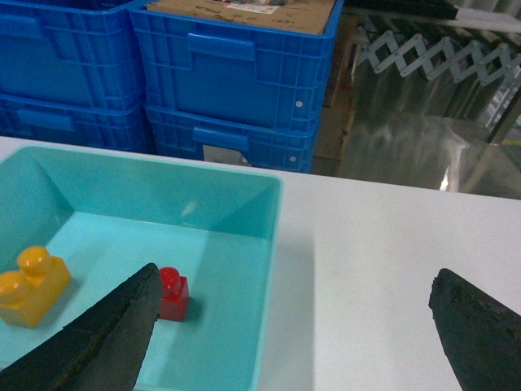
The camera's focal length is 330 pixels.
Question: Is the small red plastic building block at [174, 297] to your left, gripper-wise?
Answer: Yes

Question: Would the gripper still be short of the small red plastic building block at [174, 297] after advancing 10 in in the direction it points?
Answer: No

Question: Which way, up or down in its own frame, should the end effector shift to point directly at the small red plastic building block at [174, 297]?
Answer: Down

